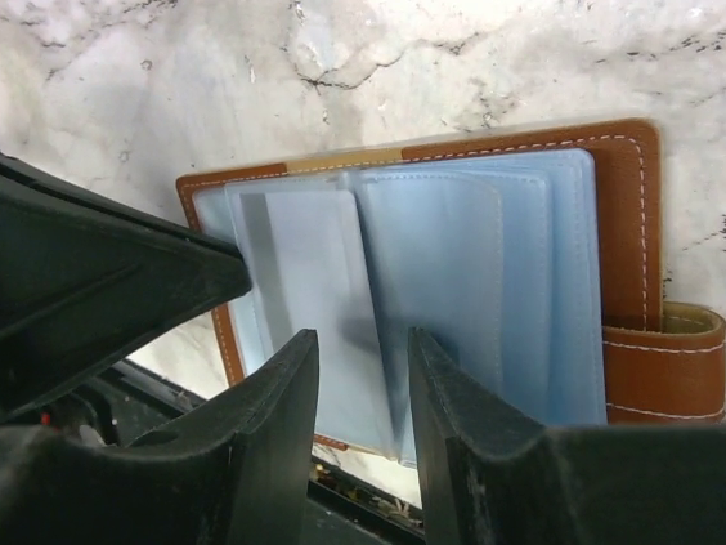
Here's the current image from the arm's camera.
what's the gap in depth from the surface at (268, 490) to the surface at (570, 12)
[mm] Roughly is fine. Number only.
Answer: 24
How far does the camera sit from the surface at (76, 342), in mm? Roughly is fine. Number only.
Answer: 155
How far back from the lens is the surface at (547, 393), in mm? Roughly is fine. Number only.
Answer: 118
